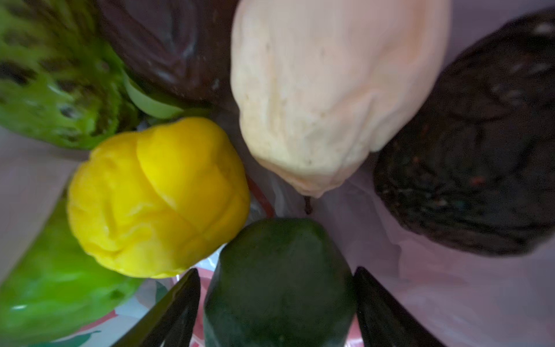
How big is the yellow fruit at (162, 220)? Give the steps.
Real span ≈ 5.4 cm
Edges: (141, 132), (175, 274)
Apparent span = √((175 - 141)² + (274 - 132)²) = 146 px
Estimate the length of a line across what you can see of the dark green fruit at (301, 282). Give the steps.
Real span ≈ 6.2 cm
Edges: (210, 282), (353, 282)
Apparent span = 353 - 210 = 143 px
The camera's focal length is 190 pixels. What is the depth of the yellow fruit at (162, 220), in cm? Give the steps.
Distance from the camera = focal length × real span / apparent span = 190 × 5.4 / 146 = 7.0 cm
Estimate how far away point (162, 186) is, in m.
0.069
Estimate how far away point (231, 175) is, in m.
0.088
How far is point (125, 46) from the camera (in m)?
0.072
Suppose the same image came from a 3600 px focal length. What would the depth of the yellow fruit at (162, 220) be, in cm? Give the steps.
Distance from the camera = focal length × real span / apparent span = 3600 × 5.4 / 146 = 133.2 cm
